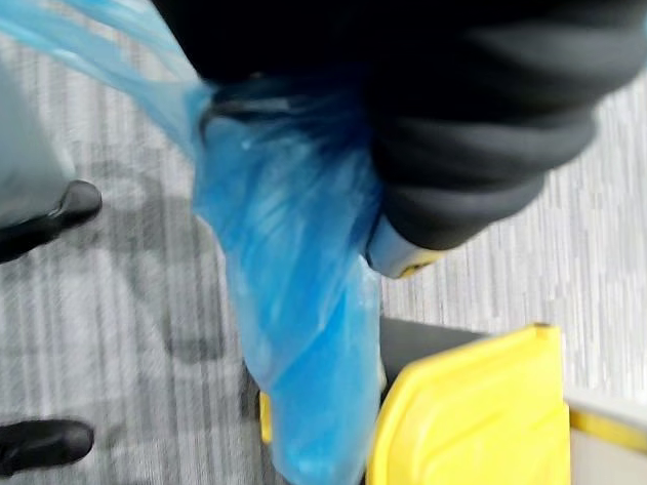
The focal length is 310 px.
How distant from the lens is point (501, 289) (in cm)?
112.1

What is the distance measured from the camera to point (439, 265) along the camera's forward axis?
0.927 metres

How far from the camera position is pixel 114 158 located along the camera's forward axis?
53.3cm

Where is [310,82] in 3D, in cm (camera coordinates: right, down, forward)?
(-0.3, -3.6, 7.0)

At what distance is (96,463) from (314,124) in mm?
675

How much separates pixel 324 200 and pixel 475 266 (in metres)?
1.083

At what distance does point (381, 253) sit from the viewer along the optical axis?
8.9 centimetres

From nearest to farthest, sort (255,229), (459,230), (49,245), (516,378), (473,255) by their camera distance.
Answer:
(459,230) < (255,229) < (516,378) < (49,245) < (473,255)

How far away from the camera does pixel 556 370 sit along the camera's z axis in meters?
0.371

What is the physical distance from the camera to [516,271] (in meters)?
1.189

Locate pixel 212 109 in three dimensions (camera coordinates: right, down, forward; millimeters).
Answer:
(-29, -34, 82)

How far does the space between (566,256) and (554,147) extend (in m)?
1.803

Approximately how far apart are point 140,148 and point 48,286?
263 mm

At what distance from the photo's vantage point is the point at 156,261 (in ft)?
1.812

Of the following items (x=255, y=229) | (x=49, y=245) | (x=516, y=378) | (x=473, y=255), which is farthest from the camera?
(x=473, y=255)

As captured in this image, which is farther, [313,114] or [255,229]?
[255,229]

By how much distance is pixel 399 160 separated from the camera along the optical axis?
60 millimetres

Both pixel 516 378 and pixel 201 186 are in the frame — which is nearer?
pixel 201 186

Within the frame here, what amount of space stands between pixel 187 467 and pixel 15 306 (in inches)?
15.06

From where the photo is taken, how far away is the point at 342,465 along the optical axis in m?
0.172

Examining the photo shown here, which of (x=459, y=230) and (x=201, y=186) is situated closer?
(x=459, y=230)

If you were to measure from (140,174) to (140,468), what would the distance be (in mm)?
500

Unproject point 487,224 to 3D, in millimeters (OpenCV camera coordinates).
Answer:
(36, -4, 68)
